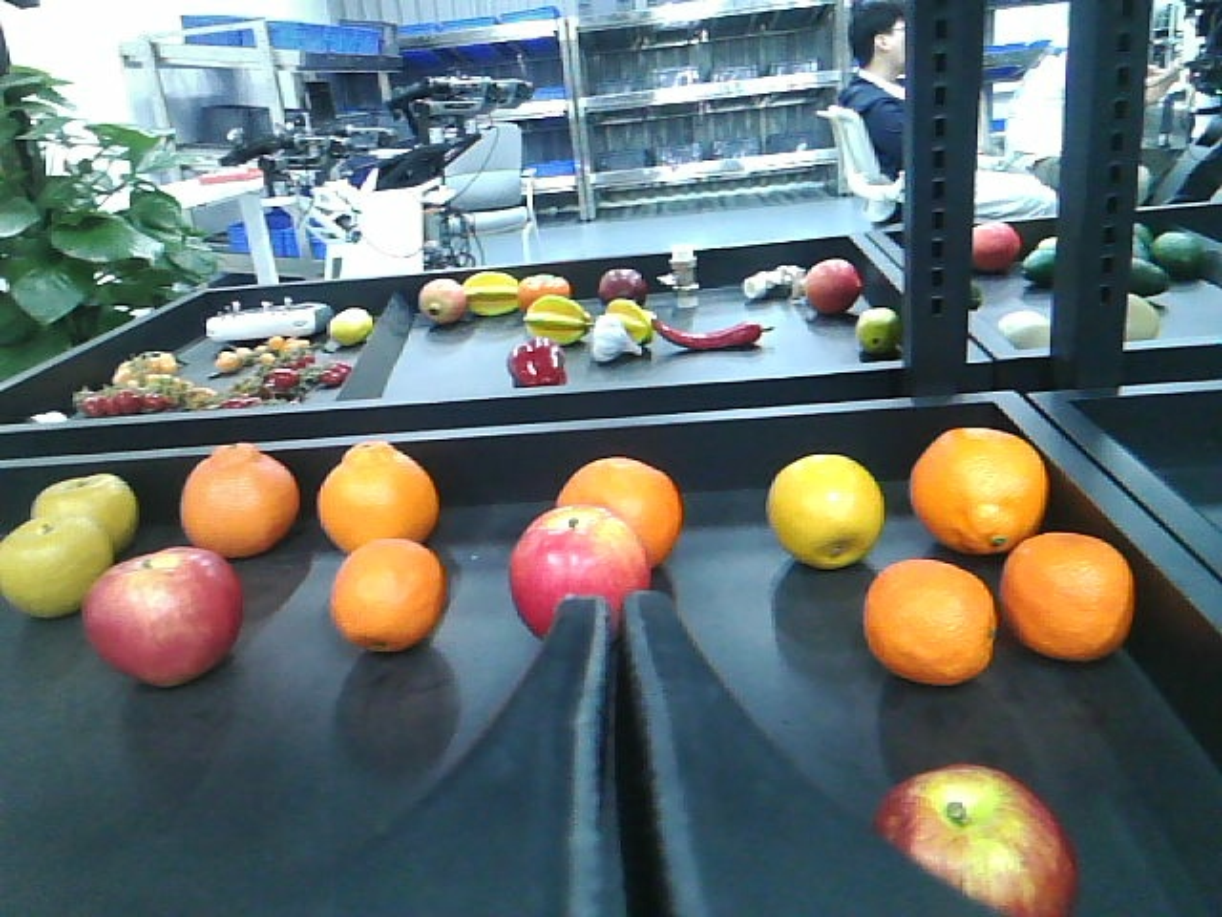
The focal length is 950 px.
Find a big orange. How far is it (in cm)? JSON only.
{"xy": [623, 503], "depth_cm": 68.9}
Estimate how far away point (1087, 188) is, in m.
0.771
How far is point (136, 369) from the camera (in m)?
1.391
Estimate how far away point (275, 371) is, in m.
1.284
